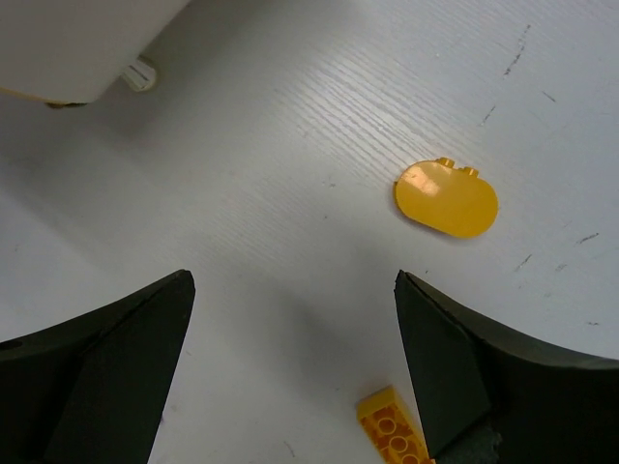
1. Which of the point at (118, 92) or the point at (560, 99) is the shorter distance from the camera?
The closer one is the point at (560, 99).
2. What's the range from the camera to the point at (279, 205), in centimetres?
About 28.0 centimetres from the camera.
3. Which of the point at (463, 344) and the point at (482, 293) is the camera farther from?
The point at (482, 293) is further.
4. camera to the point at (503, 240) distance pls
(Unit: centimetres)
The camera is 26.0 centimetres from the point at (503, 240).
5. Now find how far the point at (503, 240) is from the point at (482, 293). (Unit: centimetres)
Looks like 4.0 centimetres.
